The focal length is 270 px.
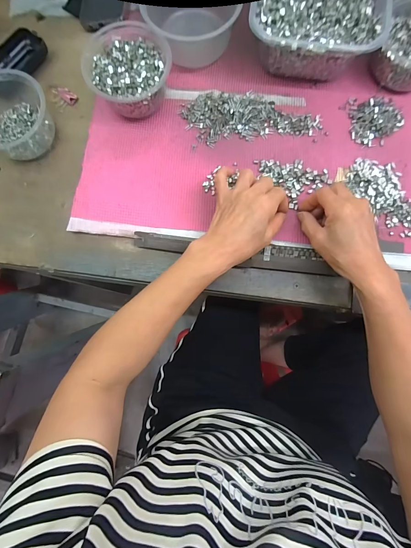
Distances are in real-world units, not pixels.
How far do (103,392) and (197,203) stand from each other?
264 millimetres

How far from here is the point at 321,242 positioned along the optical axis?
323 millimetres

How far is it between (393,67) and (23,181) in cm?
54.6

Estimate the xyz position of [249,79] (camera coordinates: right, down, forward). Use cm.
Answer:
(6.7, -29.7, 41.4)

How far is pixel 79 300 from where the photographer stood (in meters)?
1.01

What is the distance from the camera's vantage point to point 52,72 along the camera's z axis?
43.3cm

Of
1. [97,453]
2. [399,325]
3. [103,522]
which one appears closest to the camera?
[103,522]

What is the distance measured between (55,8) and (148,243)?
41.9 cm

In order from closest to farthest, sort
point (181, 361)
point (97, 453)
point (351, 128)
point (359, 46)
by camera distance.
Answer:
point (97, 453) → point (359, 46) → point (351, 128) → point (181, 361)

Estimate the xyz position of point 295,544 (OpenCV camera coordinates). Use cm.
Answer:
(6.8, 20.2, 20.3)

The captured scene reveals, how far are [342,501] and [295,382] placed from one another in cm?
32.4

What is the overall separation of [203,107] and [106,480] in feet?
1.50

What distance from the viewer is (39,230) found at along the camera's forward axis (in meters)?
0.39

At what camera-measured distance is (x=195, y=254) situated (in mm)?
308

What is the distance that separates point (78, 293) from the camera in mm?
1001

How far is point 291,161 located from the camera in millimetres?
390

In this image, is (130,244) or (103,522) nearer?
(103,522)

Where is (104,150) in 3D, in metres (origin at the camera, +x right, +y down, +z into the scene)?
(-0.149, -0.182, 0.399)

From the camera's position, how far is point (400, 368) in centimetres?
29.0

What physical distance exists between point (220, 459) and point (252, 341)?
35.0cm

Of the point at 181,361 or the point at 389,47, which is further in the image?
the point at 181,361

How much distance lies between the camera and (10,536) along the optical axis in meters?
0.18

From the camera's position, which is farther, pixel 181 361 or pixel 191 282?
pixel 181 361
